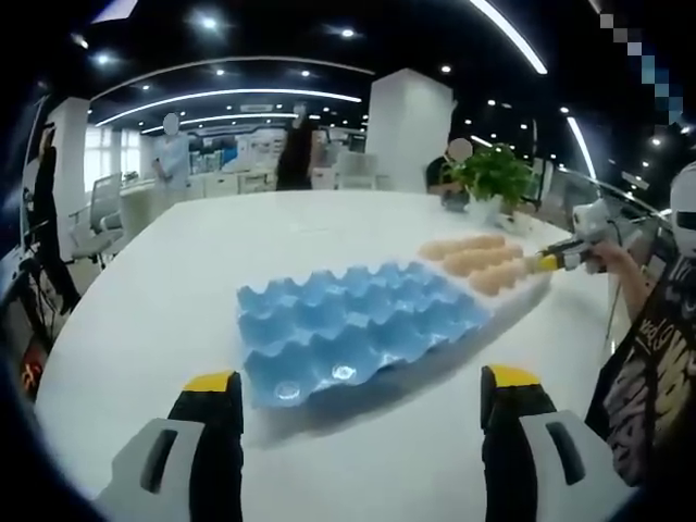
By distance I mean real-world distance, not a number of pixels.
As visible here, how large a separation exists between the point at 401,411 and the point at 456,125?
4.551 meters

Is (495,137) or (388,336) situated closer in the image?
(388,336)

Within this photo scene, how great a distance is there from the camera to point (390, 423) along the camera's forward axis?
13.6 cm

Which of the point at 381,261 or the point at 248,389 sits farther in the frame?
the point at 381,261

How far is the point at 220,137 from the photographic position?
3690 millimetres

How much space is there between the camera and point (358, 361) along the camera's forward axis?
0.553ft

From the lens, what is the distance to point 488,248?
36.0 centimetres

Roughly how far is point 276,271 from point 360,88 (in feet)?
15.339

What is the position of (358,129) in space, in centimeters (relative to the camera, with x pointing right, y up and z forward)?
(3.6, 272.1, 410.1)

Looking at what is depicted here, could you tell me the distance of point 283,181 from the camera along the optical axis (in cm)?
223.3

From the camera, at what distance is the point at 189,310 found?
21.7 cm

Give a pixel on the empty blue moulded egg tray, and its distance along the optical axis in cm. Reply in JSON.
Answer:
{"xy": [353, 327], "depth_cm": 17.6}

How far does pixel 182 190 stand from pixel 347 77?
3.495 meters

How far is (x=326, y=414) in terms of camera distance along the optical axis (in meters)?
0.140

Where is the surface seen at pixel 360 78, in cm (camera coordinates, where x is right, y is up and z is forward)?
(7.5, 349.2, 330.3)

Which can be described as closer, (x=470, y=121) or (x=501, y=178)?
(x=501, y=178)

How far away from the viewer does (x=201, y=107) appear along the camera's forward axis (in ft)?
10.468

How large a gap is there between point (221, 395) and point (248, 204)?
764 millimetres
